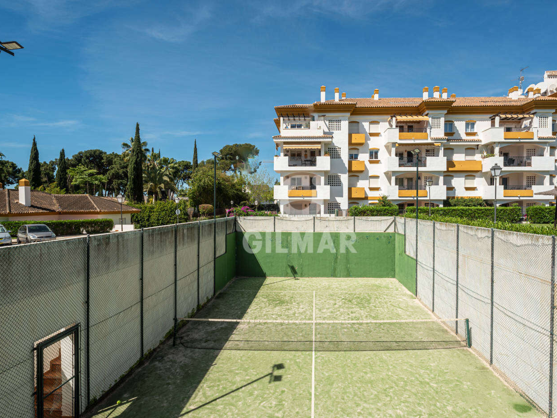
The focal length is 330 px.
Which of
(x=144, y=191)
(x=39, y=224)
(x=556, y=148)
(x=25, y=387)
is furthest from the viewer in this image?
(x=144, y=191)

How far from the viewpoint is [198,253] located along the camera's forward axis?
1371 cm

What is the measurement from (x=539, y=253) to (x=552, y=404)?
2.89m

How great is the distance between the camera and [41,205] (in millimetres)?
35600

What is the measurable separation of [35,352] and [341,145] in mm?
34218

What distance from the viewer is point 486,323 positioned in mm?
8705

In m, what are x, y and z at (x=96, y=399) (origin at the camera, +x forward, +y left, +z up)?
(7.22, 3.83, -4.01)

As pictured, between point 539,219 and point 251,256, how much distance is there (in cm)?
2619

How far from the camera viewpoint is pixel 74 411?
259 inches

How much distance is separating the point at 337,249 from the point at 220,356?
11840 millimetres

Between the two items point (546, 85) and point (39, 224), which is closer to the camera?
point (39, 224)

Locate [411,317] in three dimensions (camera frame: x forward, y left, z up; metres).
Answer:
(12.75, -5.28, -4.29)

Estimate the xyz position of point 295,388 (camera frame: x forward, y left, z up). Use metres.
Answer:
(7.67, -0.42, -4.19)

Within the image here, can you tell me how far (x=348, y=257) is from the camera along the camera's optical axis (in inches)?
787

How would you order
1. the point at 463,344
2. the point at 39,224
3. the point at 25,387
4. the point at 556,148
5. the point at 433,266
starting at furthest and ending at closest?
the point at 556,148 > the point at 39,224 > the point at 433,266 > the point at 463,344 > the point at 25,387

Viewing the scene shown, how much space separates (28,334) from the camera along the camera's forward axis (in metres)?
5.49

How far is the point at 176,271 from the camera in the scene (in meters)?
11.4

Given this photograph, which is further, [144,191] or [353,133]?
[144,191]

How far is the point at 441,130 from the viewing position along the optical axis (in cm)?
3541

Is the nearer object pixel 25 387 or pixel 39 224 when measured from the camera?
pixel 25 387

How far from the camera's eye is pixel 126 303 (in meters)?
8.33

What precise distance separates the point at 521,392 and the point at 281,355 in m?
5.93

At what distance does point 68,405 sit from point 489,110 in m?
43.0
